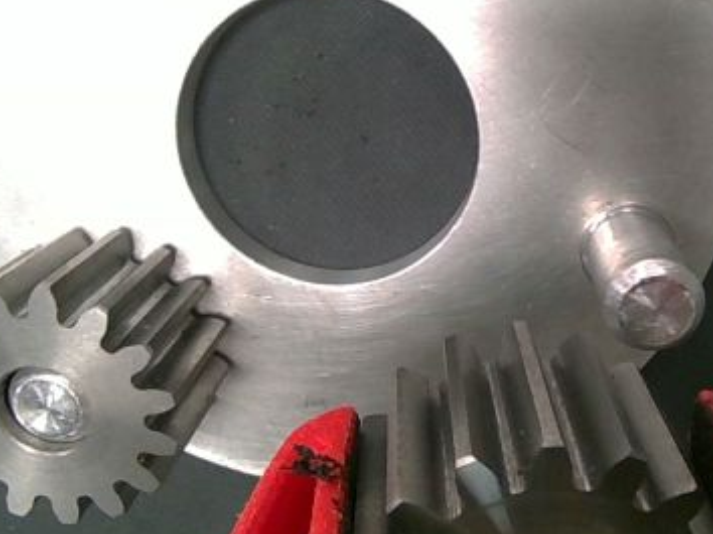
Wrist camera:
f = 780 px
Need depth of pixel (150, 117) from the camera.

13.1 cm

Let me know the depth of the bare pin.

10.5 cm

